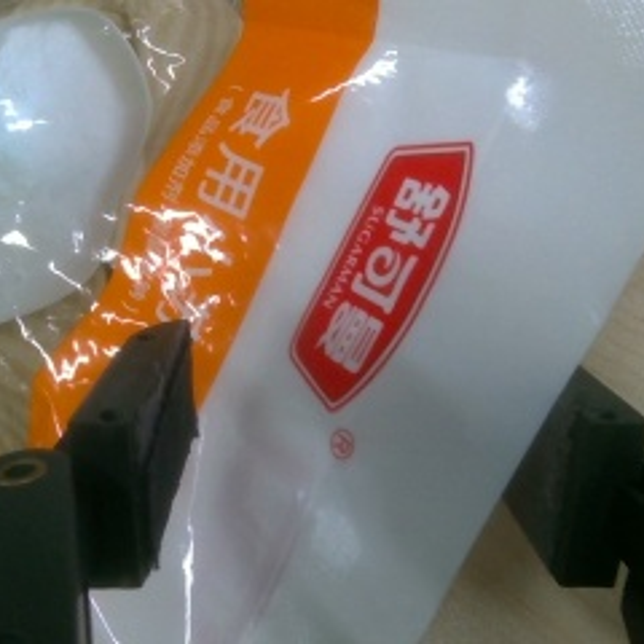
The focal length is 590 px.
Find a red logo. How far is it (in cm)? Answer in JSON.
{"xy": [385, 272], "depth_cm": 10.0}
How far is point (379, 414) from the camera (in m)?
0.096
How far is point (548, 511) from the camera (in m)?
0.074
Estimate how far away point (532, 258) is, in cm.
8.6
